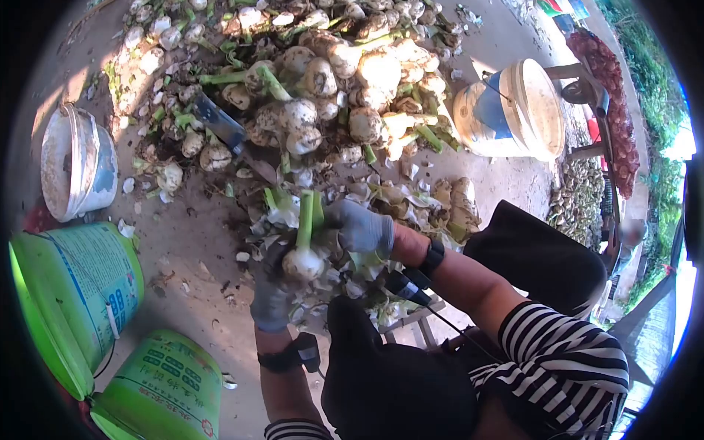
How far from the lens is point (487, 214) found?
65.0 centimetres

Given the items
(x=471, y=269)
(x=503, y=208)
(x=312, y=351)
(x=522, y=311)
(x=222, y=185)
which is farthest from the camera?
(x=503, y=208)

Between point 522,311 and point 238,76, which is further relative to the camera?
point 238,76

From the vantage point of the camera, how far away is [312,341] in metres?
0.32

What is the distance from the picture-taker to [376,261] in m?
0.44

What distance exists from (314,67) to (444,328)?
0.82 meters

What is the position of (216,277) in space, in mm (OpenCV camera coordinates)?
(-305, 132, 435)

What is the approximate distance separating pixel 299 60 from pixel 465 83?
0.56 m

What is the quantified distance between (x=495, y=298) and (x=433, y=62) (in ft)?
1.78

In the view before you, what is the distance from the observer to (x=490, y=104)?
1.360ft

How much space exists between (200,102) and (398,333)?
2.434 ft

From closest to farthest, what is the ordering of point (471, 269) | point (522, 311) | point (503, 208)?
point (522, 311) < point (471, 269) < point (503, 208)

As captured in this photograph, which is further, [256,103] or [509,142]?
[509,142]

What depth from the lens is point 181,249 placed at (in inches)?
15.89

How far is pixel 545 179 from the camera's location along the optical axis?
2.589ft

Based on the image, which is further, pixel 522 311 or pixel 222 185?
pixel 222 185

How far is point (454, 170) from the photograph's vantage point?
0.58m

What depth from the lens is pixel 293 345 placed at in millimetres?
307

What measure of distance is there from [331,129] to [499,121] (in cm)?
39.0

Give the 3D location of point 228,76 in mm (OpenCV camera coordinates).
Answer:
(-218, -248, 297)

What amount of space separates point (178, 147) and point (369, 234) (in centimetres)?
42.3

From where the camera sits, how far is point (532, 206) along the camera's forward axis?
0.76 m

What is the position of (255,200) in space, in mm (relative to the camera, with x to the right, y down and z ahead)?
(-205, -39, 450)
